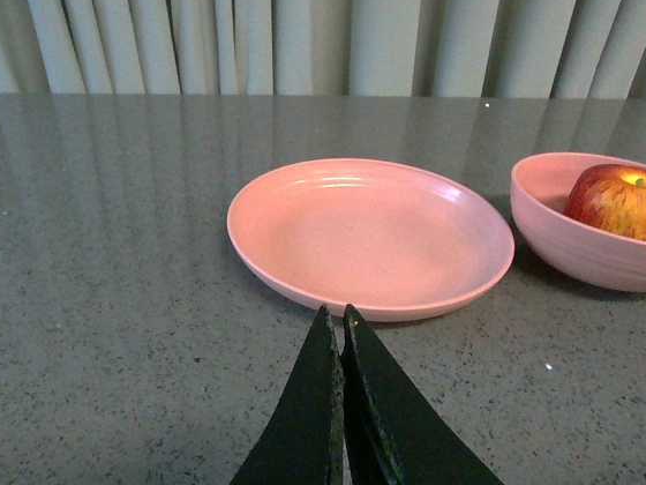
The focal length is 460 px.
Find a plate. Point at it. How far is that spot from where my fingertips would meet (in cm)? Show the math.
Where the fingertips would meet: pixel (326, 311), depth ≈ 10.2 cm
Plate: pixel (370, 236), depth ≈ 34.2 cm
Forward = object depth - fingertip depth = 34.2 - 10.2 = 24.0 cm
Right of the fingertips ≈ 5.4 cm
Down from the fingertips ≈ -0.6 cm
Distance = sqrt(forward^2 + right^2 + down^2) = sqrt(24.0^2 + 5.4^2 + (-0.6)^2) = 24.6 cm
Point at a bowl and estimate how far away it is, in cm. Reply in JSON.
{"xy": [586, 233], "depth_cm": 26.2}
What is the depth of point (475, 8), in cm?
62.7
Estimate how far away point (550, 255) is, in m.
0.293
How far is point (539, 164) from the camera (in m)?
0.351
